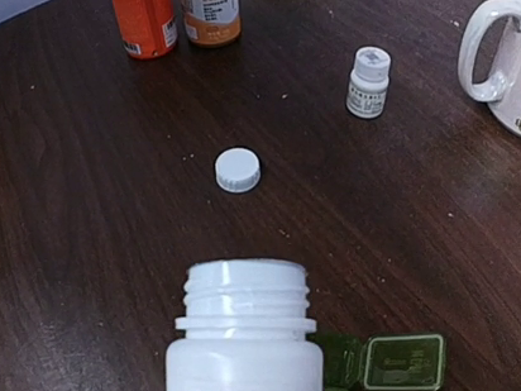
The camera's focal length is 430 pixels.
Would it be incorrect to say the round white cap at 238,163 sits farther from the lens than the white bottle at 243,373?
no
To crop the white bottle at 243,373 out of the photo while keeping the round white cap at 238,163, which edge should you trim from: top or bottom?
bottom
